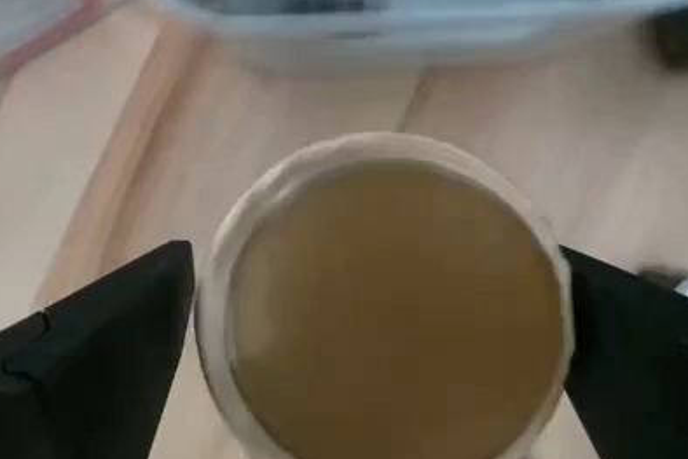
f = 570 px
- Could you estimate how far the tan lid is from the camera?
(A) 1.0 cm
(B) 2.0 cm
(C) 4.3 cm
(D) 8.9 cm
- (D) 8.9 cm
